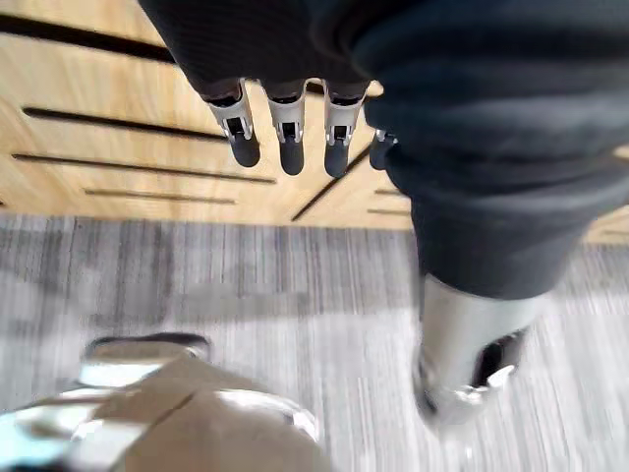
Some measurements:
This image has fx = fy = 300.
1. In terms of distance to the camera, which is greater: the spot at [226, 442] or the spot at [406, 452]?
I think the spot at [406, 452].
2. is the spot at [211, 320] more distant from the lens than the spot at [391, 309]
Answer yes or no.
No
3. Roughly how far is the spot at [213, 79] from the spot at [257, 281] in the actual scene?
That's roughly 0.715 m.
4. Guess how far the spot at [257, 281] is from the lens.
0.769 m from the camera.
